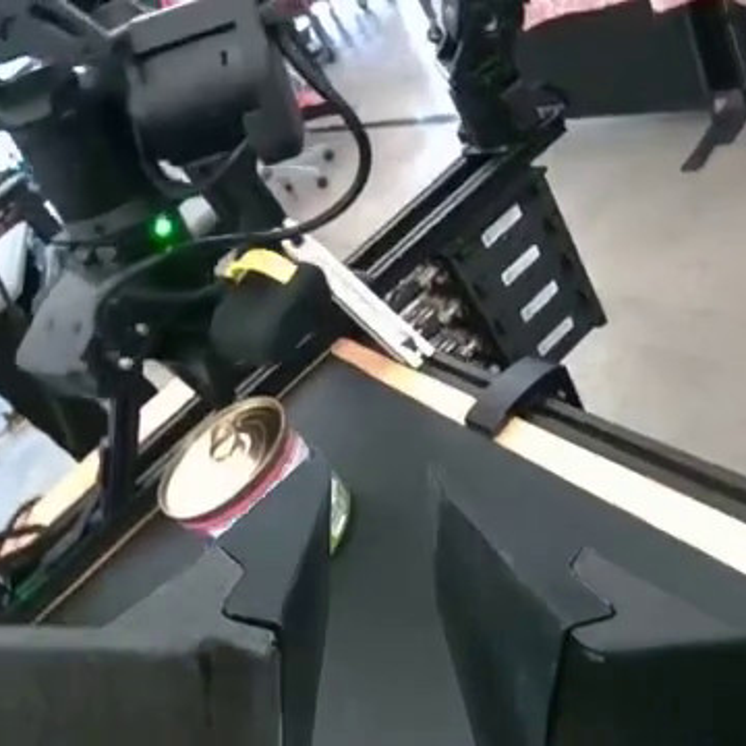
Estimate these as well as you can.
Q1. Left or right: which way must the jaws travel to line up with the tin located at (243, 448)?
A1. left

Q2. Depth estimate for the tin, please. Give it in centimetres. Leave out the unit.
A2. 36.3

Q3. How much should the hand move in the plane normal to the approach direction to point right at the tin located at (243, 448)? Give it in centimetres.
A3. left by 5.2 and down by 10.3

